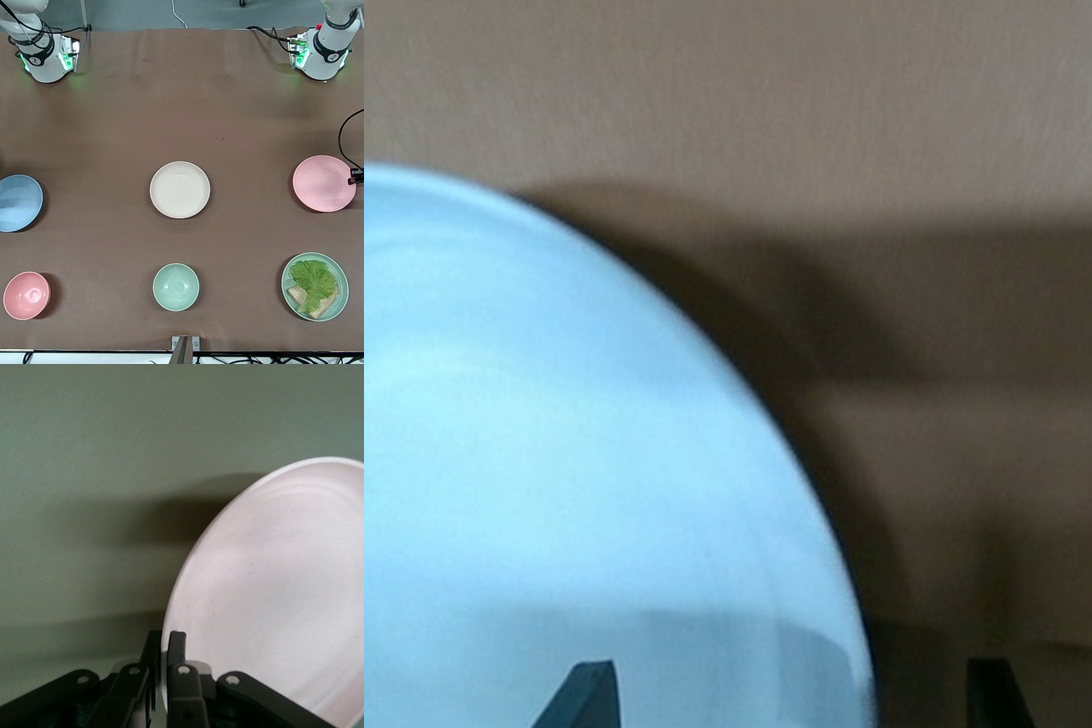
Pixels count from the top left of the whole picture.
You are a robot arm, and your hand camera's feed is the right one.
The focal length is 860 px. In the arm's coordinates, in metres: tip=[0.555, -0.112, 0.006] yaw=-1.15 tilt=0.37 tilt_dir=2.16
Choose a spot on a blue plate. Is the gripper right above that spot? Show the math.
Blue plate: at (466, 512)
Where the gripper would land: (806, 677)
Error right in the image ~ -0.085 m
Error up in the image ~ 0.025 m
Image right, in the arm's axes = (cos(yaw), sin(yaw)) = (cos(-1.15), sin(-1.15)) = (0.408, -0.913)
Image up, in the arm's axes = (-sin(yaw), cos(yaw)) = (0.913, 0.408)
Move = error right * image right + error up * image up = -0.085 * (0.408, -0.913) + 0.025 * (0.913, 0.408) = (-0.012, 0.088) m
Target = tip + move = (0.555, -0.112) + (-0.012, 0.088) = (0.543, -0.024) m
Length of the move = sqrt((-0.012)**2 + 0.088**2) = 0.089 m
Lined up (within 0.02 m)? 0.089 >= 0.02, so no
